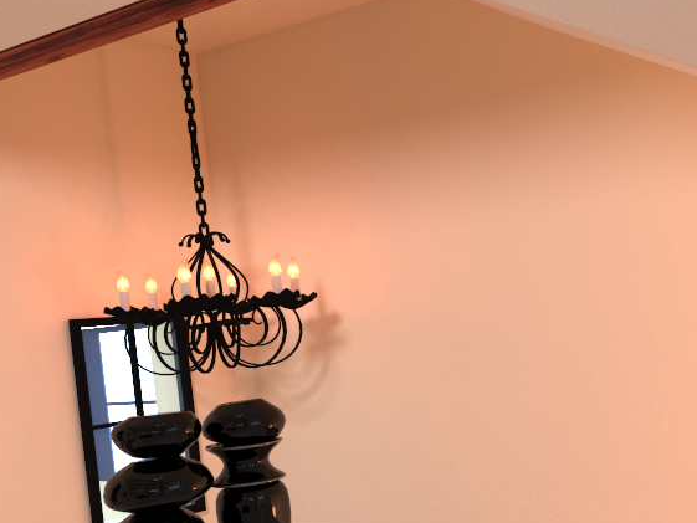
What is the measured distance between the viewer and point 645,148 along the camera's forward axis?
2823 millimetres

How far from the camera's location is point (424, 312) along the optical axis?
3214 mm

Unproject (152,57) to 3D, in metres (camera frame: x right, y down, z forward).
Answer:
(-0.63, -0.65, 3.59)

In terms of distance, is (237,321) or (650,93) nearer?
(650,93)

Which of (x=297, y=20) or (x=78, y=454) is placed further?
(x=297, y=20)

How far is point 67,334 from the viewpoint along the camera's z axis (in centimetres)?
314

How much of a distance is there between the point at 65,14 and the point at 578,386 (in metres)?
1.64

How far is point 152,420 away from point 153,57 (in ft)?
7.60

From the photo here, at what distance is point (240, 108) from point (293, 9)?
1.39ft

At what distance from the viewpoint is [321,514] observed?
11.4 ft

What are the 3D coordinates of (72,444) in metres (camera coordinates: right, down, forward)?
(-0.78, 0.52, 3.10)

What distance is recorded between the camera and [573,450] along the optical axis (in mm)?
2944

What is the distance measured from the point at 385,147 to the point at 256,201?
525 millimetres

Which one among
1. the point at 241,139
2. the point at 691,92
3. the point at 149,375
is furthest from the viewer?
the point at 241,139

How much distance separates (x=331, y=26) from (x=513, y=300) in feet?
3.41

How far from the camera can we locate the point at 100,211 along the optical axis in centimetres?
331

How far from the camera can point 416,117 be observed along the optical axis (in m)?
3.23

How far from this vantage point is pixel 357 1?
3338 millimetres

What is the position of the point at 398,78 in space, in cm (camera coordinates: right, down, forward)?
(15, -53, 327)

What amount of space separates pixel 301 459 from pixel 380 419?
35 centimetres

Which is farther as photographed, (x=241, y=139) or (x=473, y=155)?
(x=241, y=139)

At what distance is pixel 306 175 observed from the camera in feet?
11.4

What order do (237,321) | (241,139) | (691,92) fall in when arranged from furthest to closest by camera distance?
(241,139)
(237,321)
(691,92)
